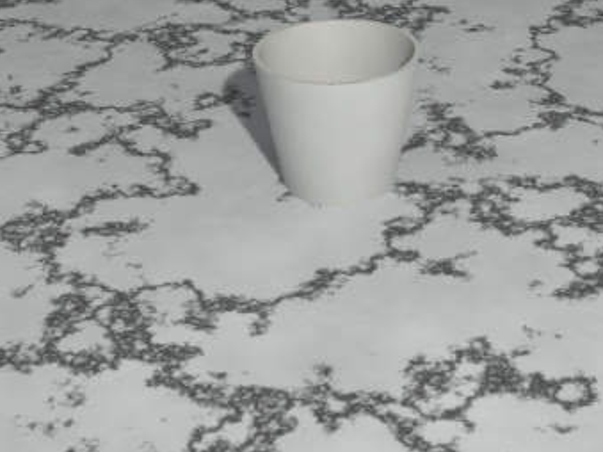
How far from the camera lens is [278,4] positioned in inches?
36.87

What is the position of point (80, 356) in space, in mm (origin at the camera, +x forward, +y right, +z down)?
(570, -99, 59)

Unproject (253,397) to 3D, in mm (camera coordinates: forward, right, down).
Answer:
(541, -20, 73)

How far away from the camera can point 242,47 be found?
2.853 ft

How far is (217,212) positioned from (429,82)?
0.658ft

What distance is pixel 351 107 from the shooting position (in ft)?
2.085

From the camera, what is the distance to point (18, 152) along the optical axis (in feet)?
2.449

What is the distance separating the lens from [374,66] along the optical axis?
0.701 meters

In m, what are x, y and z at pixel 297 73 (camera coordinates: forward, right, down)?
(0.703, -0.002, -0.085)

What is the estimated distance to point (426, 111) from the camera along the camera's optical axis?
2.533ft

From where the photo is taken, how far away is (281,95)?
643mm

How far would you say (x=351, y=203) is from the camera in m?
0.677

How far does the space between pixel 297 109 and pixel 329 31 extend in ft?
0.257

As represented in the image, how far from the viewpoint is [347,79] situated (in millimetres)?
710

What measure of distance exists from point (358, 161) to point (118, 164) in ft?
0.499
